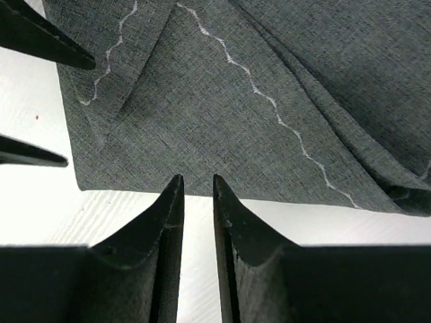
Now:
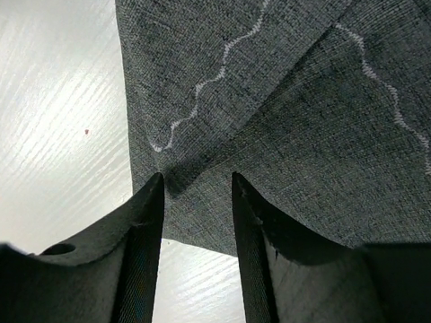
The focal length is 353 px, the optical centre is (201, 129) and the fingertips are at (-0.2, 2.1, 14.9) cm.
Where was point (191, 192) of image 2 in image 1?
[113, 143]
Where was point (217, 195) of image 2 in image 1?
[132, 141]
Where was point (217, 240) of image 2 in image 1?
[138, 179]
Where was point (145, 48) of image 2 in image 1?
[69, 30]
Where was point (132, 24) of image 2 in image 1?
[57, 15]
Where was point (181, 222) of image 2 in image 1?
[110, 169]
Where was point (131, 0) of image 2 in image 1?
out of view
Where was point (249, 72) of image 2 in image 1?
[137, 35]
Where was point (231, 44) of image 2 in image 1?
[122, 20]
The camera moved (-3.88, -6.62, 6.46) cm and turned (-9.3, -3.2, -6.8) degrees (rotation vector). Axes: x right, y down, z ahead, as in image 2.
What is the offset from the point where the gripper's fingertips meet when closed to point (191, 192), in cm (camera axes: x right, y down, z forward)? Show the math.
Match in image 1: (113, 143)
Lens distortion: small
With the camera's turn undone = (113, 143) rotated by (9.3, 3.2, 6.8) degrees = (135, 76)
Parallax in y = 76 - 192 = -116 px
Pixels from centre = 76 - 129 = -53 px
Depth = (focal length · move down - pixels from centre · move ahead) / parallax = (353 · (-6.62) - (-53) · 6.46) / (-116) = (-2336.86 - (-342.38)) / (-116) = -1994.48 / (-116) = 17.2 cm
Right of the camera = (x - centre x) · depth / focal length = (191 - 201) · 17.2 / 353 = -0.5 cm
Down from the camera = (y - centre y) · depth / focal length = (192 - 129) · 17.2 / 353 = 3.1 cm
Offset = (right, down, depth) - fingertips = (-0.5, 3.1, 17.2) - (-0.2, 2.1, 14.9) = (-0.3, 1.0, 2.3) cm
Between the fingers? no
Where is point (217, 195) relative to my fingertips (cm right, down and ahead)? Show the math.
Match in image 1: (132, 141)
Lens distortion: small
With the camera's turn undone = (132, 141) rotated by (9.3, 3.2, 6.8) degrees = (154, 77)
Parallax in y = 77 - 195 = -118 px
Pixels from centre = 77 - 129 = -52 px
Depth = (focal length · move down - pixels from centre · move ahead) / parallax = (353 · (-6.62) - (-52) · 6.46) / (-118) = (-2336.86 - (-335.92)) / (-118) = -2000.94 / (-118) = 17.0 cm
Right of the camera = (x - centre x) · depth / focal length = (217 - 201) · 17.0 / 353 = 0.8 cm
Down from the camera = (y - centre y) · depth / focal length = (195 - 129) · 17.0 / 353 = 3.2 cm
Offset = (right, down, depth) - fingertips = (0.8, 3.2, 17.0) - (-0.2, 2.1, 14.9) = (1.0, 1.1, 2.1) cm
Between the fingers? no
